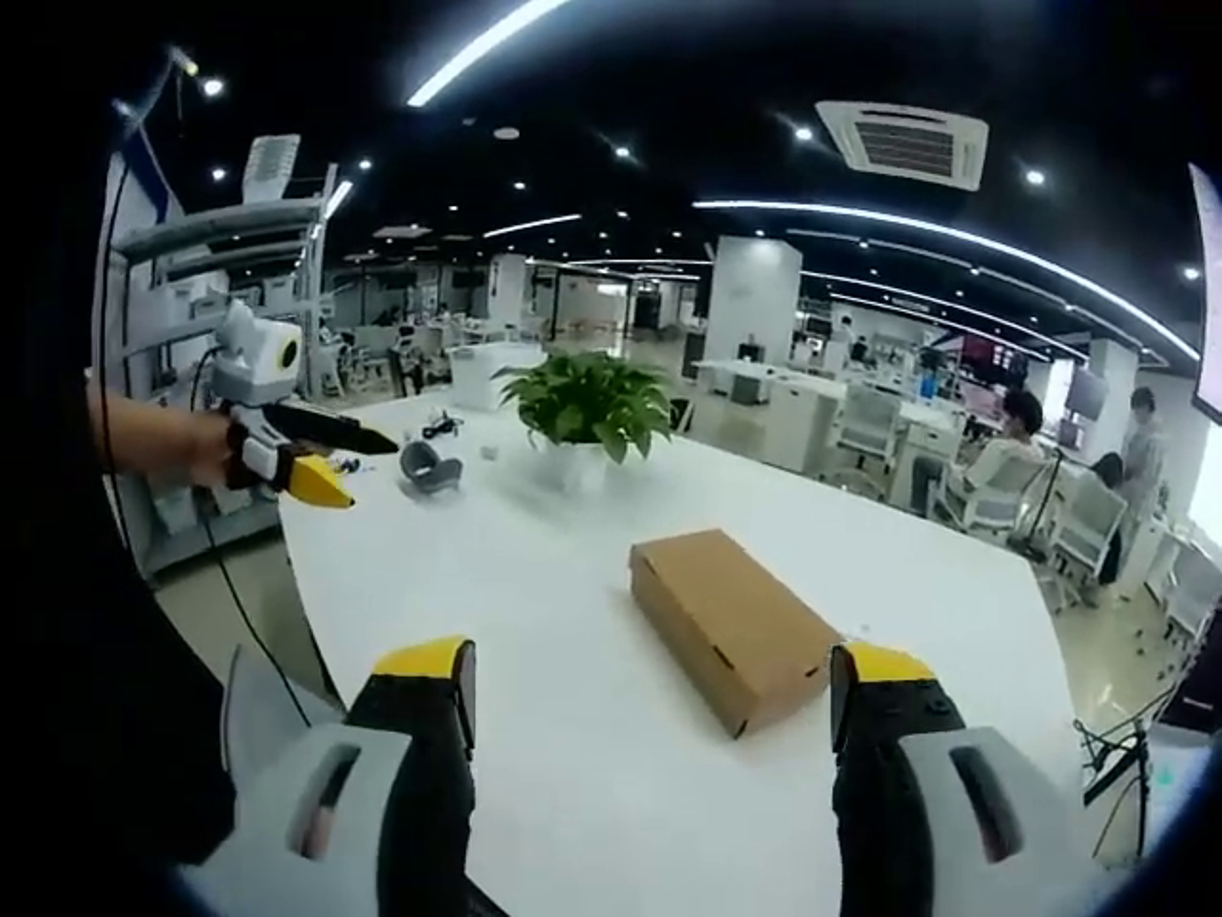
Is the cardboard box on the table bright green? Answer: No, the cardboard box on the table is brown.
How long does the plant seen at (587, 398) measure from end to end, in millimetres? Leave out the unit. Answer: 363
In this image, is the plant seen at (587, 398) narrower than 440 millimeters? True or false? Answer: true
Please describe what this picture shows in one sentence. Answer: The picture shows a white table in a large open office, with a leafy plant, a box and a gray object on it, gripper jaws in the foreground, and a person's arm beside another gripper on the left.
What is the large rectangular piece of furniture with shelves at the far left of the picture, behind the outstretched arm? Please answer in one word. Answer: Rack
